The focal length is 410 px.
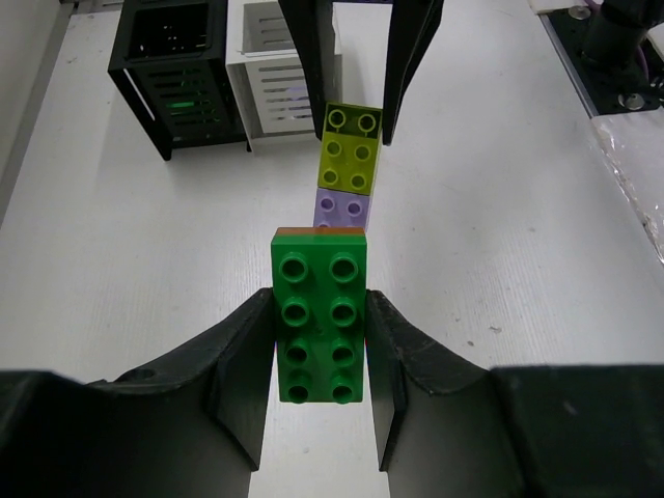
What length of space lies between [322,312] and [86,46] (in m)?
0.66

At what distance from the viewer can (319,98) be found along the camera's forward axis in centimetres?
21.2

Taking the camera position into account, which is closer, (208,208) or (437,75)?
(208,208)

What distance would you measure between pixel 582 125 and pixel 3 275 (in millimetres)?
677

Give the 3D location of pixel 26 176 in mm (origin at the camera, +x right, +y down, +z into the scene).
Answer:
(-373, -94, 485)

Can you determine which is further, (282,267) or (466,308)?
(466,308)

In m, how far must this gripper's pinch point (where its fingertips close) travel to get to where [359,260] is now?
0.02

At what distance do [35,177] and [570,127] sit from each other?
64.7 centimetres

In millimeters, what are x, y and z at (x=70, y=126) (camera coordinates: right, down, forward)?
(-343, -166, 519)

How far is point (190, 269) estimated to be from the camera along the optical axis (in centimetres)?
42.0

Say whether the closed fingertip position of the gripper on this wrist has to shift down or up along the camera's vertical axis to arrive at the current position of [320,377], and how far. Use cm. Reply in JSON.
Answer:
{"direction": "down", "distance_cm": 2.9}

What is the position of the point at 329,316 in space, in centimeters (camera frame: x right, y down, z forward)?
(-0.2, 2.1, 14.0)

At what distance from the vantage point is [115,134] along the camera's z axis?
0.51m

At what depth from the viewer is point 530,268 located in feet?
1.33

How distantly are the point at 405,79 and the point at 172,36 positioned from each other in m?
0.34

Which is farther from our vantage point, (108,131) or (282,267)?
(108,131)

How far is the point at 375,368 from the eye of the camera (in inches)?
4.26

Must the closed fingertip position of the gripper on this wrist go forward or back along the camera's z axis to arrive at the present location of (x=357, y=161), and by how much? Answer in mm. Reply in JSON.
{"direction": "forward", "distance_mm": 74}

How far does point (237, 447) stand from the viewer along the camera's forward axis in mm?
90

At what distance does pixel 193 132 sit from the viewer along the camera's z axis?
1.539ft

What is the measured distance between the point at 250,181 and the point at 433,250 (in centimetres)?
21.9

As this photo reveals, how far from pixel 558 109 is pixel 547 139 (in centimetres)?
5.4

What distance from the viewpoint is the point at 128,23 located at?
1.311ft

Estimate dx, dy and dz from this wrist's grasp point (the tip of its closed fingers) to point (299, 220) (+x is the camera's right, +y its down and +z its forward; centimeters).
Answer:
(-3.3, -5.3, 29.2)

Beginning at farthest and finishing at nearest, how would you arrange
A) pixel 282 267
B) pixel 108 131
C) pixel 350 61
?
pixel 350 61 > pixel 108 131 > pixel 282 267

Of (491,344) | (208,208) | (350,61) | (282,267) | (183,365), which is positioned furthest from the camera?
(350,61)

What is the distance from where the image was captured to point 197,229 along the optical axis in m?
0.44
